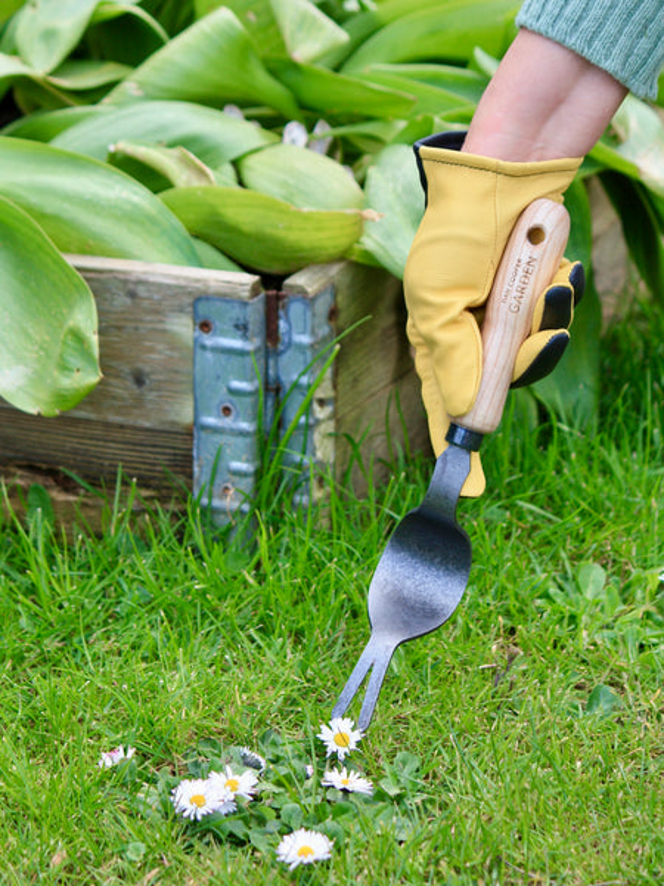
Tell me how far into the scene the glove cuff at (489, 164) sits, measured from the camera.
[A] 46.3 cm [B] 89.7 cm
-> B
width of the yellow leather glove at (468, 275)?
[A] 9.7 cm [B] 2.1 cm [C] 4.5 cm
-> A
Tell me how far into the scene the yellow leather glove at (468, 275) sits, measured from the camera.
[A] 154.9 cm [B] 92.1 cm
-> B
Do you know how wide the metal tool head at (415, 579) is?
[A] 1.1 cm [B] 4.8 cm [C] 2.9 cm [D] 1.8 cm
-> B
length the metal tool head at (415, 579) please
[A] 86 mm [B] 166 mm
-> B
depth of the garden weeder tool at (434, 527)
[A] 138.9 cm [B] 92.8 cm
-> B
